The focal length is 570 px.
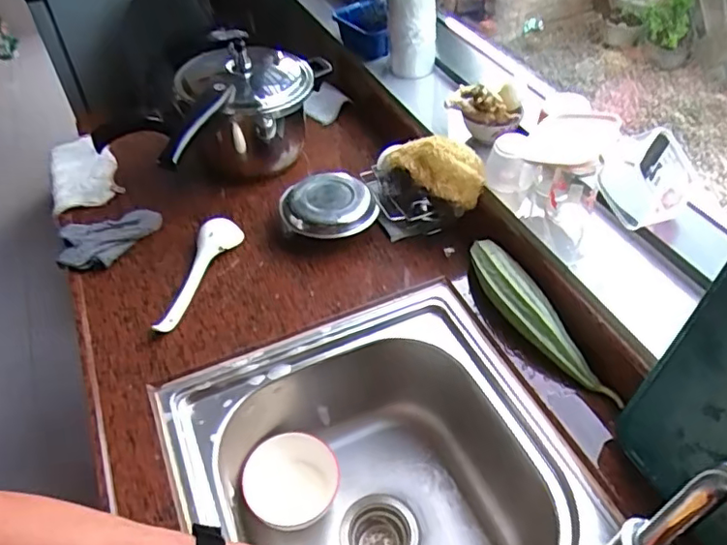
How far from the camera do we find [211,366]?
29.19 inches

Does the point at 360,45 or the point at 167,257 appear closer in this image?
the point at 167,257

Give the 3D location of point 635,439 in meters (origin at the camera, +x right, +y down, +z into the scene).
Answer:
(0.300, 0.184, 0.624)

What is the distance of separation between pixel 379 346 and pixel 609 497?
336mm

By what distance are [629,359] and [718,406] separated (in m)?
0.15

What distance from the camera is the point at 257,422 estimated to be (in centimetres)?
77.4

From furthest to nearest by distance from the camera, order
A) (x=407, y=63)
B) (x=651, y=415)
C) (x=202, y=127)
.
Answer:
1. (x=407, y=63)
2. (x=202, y=127)
3. (x=651, y=415)

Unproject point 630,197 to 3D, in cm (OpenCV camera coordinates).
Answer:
(34.1, -9.5, 72.6)

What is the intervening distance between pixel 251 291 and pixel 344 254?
155 millimetres

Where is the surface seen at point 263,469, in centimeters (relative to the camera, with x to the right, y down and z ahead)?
(-14.0, 27.8, 80.2)

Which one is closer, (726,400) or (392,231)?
(726,400)

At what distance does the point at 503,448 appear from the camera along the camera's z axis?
0.81 meters

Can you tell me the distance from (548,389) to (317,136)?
2.128 ft

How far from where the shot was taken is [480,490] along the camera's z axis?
827 mm

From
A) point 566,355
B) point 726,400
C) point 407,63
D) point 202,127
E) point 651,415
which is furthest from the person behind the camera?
point 407,63

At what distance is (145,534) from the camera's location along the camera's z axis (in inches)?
15.90

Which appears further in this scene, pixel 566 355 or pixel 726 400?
pixel 566 355

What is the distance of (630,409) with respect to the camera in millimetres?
619

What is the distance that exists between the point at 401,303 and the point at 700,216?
0.40m

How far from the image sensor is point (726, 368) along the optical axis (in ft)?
1.67

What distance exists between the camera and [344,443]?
0.87 meters

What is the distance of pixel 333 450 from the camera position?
2.843 ft

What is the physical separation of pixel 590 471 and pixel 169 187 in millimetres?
859
